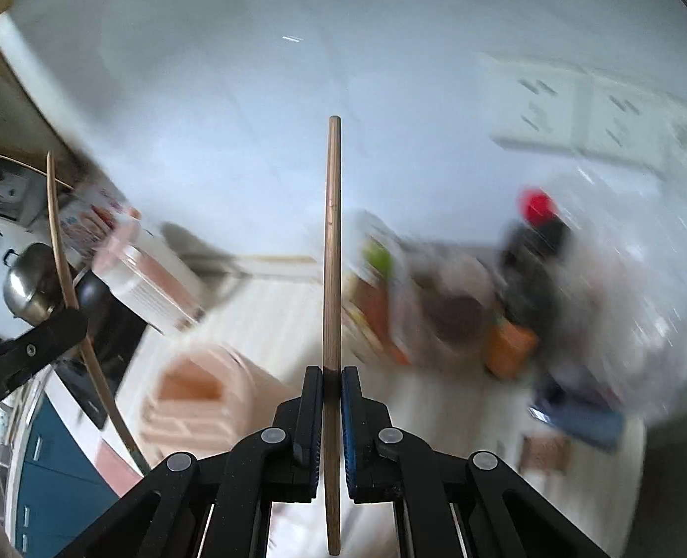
(1) Depth to the point at (x=220, y=351), please.
[A] 17.6cm
[B] 11.8cm
[C] 26.2cm
[D] 38.9cm
Solution: C
(2) I want to know how far the point at (x=267, y=195) is from the camera.
[A] 174.0cm
[B] 84.4cm
[C] 41.0cm
Solution: C
(3) What depth does the camera see the point at (x=181, y=287) at?
[A] 22.8cm
[B] 47.6cm
Solution: B
(4) What distance is there between the point at (x=425, y=183) and the point at (x=267, y=195)?
[A] 10.1cm
[B] 21.5cm
[C] 4.7cm
[D] 2.2cm
Solution: B
(5) Quick one: depth of the point at (x=425, y=183)?
[A] 31.8cm
[B] 7.7cm
[C] 64.7cm
[D] 15.7cm
Solution: A
(6) Need the closer of the point at (x=551, y=284) and the point at (x=380, y=34) to the camera.
[A] the point at (x=551, y=284)
[B] the point at (x=380, y=34)
Solution: B
(7) Has the point at (x=245, y=409) got more than 40cm of space between it and the camera?
[A] No
[B] Yes
Solution: A
(8) What's the as-the-crow-flies distance from the point at (x=380, y=34) to the point at (x=181, y=287)?
[A] 29.0cm
[B] 17.9cm
[C] 47.2cm
Solution: C
